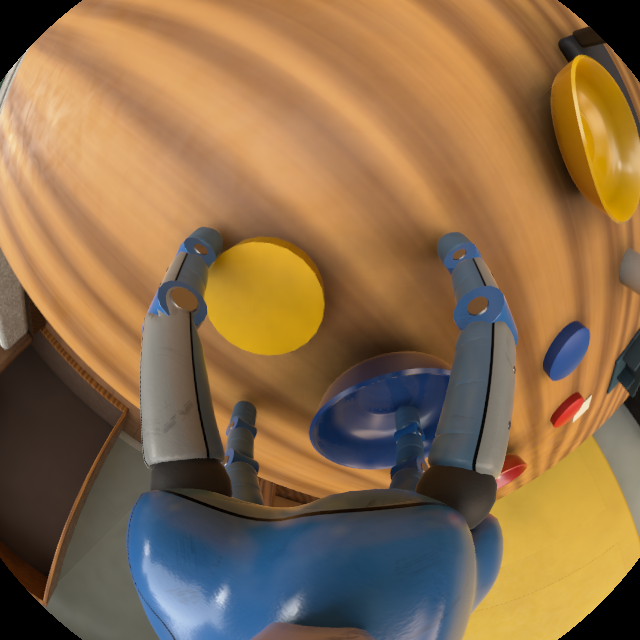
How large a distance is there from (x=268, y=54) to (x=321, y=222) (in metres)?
0.099

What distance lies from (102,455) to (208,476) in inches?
82.91

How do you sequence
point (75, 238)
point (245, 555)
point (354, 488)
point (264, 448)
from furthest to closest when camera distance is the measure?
point (354, 488)
point (264, 448)
point (75, 238)
point (245, 555)

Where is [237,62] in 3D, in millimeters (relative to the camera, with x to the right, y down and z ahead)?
(-41, -129, 65)

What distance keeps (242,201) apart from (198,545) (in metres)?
0.128

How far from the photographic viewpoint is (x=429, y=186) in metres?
0.099

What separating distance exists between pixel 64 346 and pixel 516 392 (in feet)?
8.228

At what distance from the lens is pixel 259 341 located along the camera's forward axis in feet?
0.423

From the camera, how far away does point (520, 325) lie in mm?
138

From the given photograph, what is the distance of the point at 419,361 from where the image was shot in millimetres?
113

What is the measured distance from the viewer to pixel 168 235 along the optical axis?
11.4 centimetres

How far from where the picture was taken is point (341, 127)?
3.41 inches

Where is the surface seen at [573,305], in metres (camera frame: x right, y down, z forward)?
(0.223, -0.013, 0.126)

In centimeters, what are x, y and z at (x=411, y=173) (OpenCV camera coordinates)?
(4.5, -7.2, 9.6)

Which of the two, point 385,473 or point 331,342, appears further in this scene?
point 385,473

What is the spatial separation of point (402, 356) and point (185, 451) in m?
0.109

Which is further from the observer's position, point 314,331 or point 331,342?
point 331,342

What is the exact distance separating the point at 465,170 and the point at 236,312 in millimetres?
143

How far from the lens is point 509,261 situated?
115mm

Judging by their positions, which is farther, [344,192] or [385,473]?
[385,473]

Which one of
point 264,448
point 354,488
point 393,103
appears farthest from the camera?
point 354,488

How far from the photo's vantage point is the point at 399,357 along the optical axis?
12.0 cm

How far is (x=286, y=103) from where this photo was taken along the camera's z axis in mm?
80
